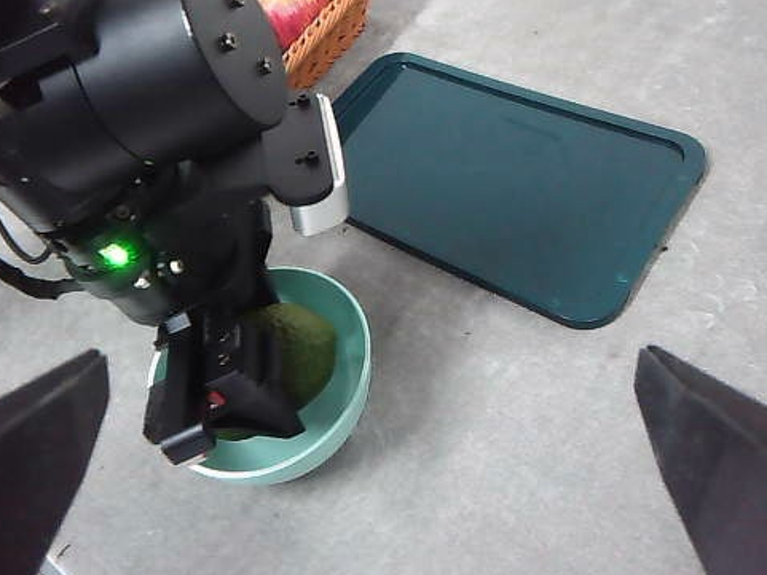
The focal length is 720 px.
[request] Does the left half of the photo contain less or more of the teal bowl located at column 257, row 459 than the right half?
[reply] more
[request] Hooking the dark tray located at column 541, row 196 and towing it rightward across the picture would take it which way, away from the centre or toward the centre?
[reply] away from the centre
[request] To set a sponge in the same half of the image as the part of the teal bowl located at column 257, row 459, should the robot put it in the left or right half?
[reply] left
